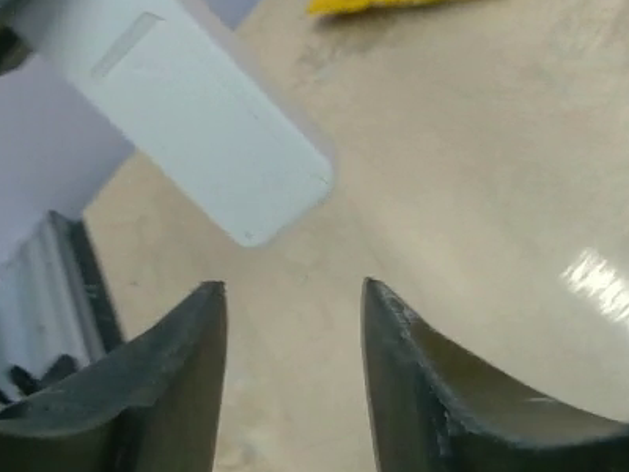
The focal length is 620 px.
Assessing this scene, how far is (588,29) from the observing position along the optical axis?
1.113 ft

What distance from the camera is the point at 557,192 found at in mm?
310

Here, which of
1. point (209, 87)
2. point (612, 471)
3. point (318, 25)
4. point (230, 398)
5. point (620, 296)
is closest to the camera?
point (612, 471)

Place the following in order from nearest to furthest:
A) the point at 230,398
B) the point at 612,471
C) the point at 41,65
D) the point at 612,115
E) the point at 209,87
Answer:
the point at 612,471, the point at 209,87, the point at 612,115, the point at 230,398, the point at 41,65

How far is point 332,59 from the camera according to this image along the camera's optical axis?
467 mm

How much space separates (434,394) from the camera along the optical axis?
80 mm

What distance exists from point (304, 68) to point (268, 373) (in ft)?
0.791

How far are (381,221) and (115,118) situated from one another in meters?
0.238

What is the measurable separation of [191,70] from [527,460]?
122mm

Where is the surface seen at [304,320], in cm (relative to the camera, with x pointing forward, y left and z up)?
(37.6, 0.6, -5.1)

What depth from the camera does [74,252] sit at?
586 mm

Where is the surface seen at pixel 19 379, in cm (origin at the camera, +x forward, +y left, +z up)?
(46.7, 22.5, -11.0)

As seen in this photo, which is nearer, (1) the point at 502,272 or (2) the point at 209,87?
(2) the point at 209,87

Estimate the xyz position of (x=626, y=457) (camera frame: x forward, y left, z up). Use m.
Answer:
(0.037, -0.018, -0.013)

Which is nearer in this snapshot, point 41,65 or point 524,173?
point 524,173

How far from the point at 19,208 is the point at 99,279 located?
151 mm

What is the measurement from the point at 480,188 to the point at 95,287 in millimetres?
353

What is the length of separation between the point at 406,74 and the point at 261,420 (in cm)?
23.9

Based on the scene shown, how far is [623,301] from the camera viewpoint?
0.271m

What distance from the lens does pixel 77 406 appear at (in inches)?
2.89

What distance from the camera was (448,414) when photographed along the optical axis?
7.1cm

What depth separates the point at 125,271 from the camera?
518 mm

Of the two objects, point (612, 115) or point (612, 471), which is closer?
point (612, 471)
